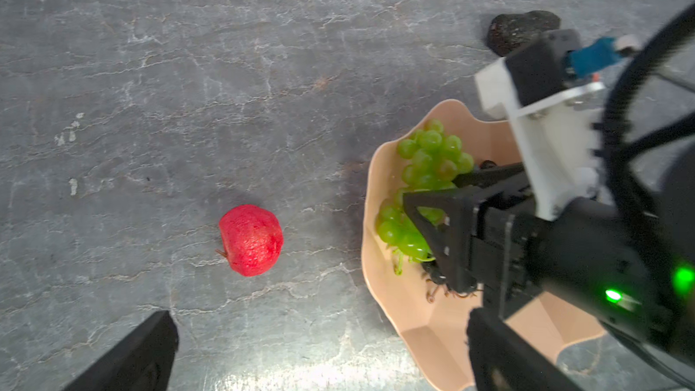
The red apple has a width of 0.052 metres.
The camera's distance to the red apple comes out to 0.244 metres.
